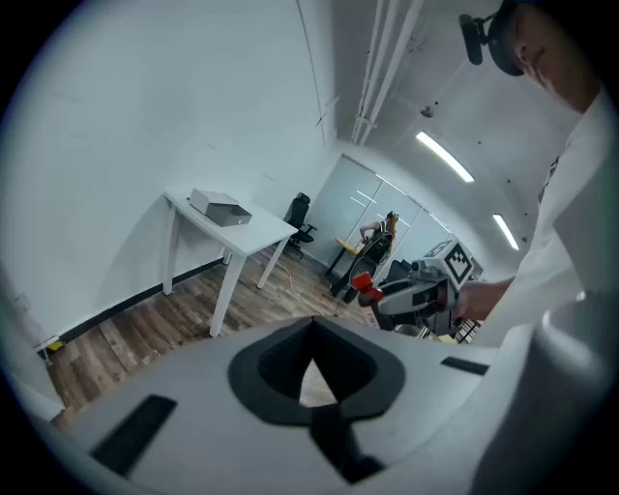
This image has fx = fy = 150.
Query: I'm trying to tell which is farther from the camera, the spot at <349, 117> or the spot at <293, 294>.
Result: the spot at <349, 117>
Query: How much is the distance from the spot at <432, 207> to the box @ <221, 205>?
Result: approximately 3.64 meters
